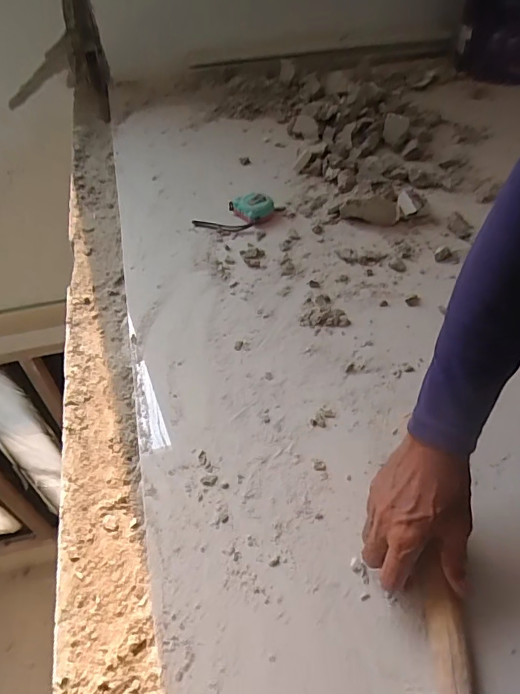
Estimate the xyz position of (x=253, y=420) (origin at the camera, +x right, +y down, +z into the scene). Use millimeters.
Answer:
(-9, 93, 597)

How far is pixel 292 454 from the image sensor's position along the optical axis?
0.56 metres

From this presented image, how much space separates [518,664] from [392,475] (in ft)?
0.64

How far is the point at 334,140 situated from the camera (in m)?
1.07

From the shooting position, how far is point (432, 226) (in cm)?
87.2

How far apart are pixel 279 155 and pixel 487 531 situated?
0.86m

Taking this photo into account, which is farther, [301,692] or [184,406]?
[184,406]

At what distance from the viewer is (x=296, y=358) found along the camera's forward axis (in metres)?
0.66

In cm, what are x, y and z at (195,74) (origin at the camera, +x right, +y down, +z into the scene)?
(-18.3, -77.3, 133.6)

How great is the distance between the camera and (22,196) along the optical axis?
1.64 meters

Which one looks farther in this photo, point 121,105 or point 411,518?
point 121,105

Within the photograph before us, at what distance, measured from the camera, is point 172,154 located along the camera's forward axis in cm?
105.4

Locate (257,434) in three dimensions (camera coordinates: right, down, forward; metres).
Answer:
(-0.003, 0.109, 0.582)

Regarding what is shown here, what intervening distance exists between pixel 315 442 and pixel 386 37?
135.3 centimetres

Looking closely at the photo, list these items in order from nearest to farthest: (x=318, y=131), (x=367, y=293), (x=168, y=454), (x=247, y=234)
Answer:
(x=168, y=454), (x=367, y=293), (x=247, y=234), (x=318, y=131)

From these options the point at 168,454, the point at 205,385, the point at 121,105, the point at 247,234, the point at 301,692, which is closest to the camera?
the point at 301,692

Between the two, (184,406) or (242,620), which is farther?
(184,406)

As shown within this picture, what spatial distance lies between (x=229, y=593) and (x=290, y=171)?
81.6cm

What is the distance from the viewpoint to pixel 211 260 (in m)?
0.81

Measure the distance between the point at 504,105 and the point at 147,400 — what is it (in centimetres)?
128.4

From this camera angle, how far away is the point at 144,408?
23.95 inches

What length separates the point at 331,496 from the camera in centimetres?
52.9

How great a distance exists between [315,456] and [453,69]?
1.31 meters
